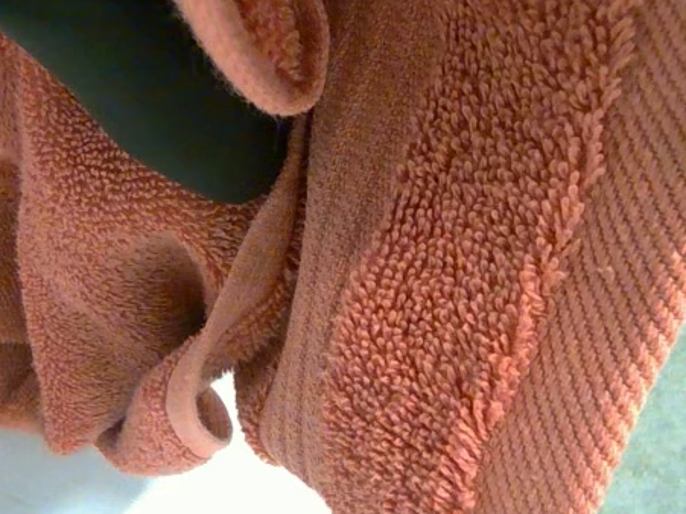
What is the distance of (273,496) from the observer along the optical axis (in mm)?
351

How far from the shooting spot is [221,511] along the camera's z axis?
317mm

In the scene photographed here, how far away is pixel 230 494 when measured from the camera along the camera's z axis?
327mm

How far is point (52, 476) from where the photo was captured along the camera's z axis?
0.833 ft

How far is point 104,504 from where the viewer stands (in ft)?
0.879

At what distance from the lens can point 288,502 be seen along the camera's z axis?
35.9cm
